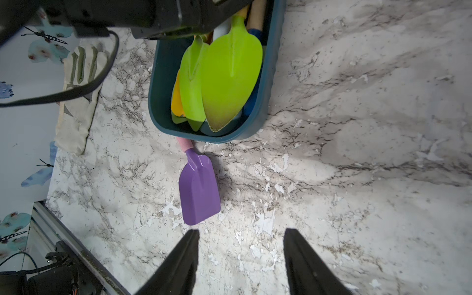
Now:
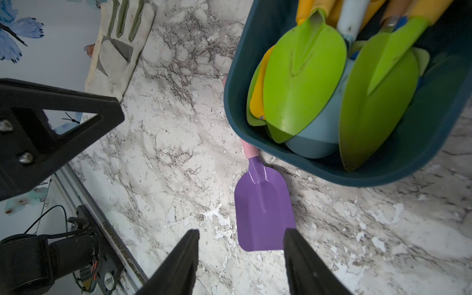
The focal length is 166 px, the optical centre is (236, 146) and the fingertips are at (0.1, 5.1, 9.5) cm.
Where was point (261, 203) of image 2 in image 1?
[200, 184]
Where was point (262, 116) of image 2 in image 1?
[182, 114]
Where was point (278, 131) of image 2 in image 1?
[194, 122]
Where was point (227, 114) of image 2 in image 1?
[152, 120]
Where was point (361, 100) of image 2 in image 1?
[227, 81]
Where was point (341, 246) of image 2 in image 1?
[258, 199]
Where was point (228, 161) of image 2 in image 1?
[174, 159]
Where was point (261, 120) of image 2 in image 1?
[183, 118]
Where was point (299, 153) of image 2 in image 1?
[209, 134]
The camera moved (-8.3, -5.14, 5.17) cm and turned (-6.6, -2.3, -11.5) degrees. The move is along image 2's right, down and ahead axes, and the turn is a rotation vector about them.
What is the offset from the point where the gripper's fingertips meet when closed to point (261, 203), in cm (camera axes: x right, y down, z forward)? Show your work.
In image 1: (200, 184)
Lens distortion: small
With the camera's turn undone = (200, 184) rotated by (6.6, 2.3, 11.5) degrees = (203, 157)
Shift in x = 203 - 261 = -58 px
Pixels from centre = 203 - 236 = -33 px
Depth = (focal length * move right - pixels from centre * move ahead) / shift = (166 * (-8.3) - (-33) * 5.17) / (-58) = (-1377.8 - (-170.61)) / (-58) = -1207.19 / (-58) = 20.8 cm
Right of the camera ≈ 3.2 cm
Down from the camera ≈ 6.7 cm
From the fingertips = (right, down, depth) - fingertips = (3.2, 6.7, 20.8) - (0.1, 5.1, 9.5) = (3.1, 1.6, 11.3) cm
Is that point where the fingertips would close? no
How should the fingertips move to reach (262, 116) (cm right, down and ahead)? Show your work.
In image 1: (182, 114)
Lens distortion: small
With the camera's turn undone = (182, 114) rotated by (6.6, 2.3, 11.5) degrees = (197, 84)
Shift in x = 197 - 262 = -65 px
Pixels from centre = 197 - 236 = -39 px
Depth = (focal length * move right - pixels from centre * move ahead) / shift = (166 * (-8.3) - (-39) * 5.17) / (-65) = (-1377.8 - (-201.63)) / (-65) = -1176.17 / (-65) = 18.1 cm
Right of the camera ≈ 2.8 cm
Down from the camera ≈ -3.1 cm
From the fingertips = (right, down, depth) - fingertips = (2.8, -3.1, 18.1) - (0.1, 5.1, 9.5) = (2.7, -8.2, 8.6) cm
Is that point where the fingertips would close? no
